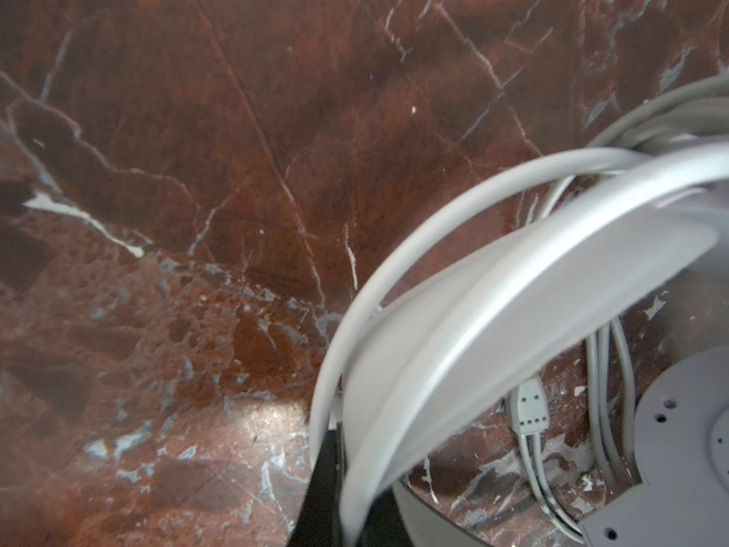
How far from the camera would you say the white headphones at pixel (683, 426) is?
13.9 centimeters.

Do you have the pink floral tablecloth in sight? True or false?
False.

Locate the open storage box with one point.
Not found.

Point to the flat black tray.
Not visible.

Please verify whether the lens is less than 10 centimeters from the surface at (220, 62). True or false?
True.

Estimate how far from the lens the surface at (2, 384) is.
7.6 centimeters.

